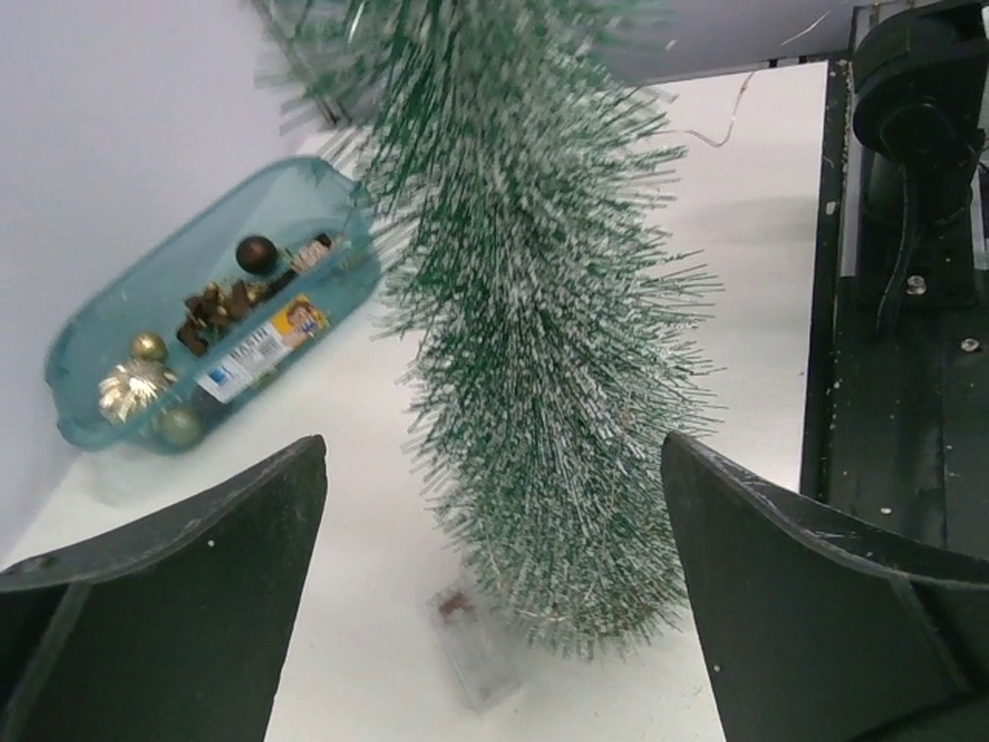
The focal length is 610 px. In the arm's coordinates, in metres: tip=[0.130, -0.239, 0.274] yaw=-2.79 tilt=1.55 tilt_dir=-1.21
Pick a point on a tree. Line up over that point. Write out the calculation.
Tree: pixel (516, 170)
Where the gripper would land: (653, 677)
Error right in the image ≈ 0.021 m, ignoring height (the point only appears left of the landing spot because of the viewpoint)
Error up in the image ≈ 0.047 m
Image right, in the arm's axes = (cos(yaw), sin(yaw)) = (cos(-2.79), sin(-2.79)) = (-0.939, -0.344)
Image up, in the arm's axes = (-sin(yaw), cos(yaw)) = (0.344, -0.939)
Move = error right × image right + error up × image up = 0.021 × (-0.939, -0.344) + 0.047 × (0.344, -0.939) = (-0.004, -0.051) m
New position = tip + move = (0.130, -0.239) + (-0.004, -0.051) = (0.126, -0.290) m
Length of the move = √((-0.004)² + (-0.051)²) = 0.051 m
Lined up already (within 0.02 m)? 0.051 ≥ 0.02, so no
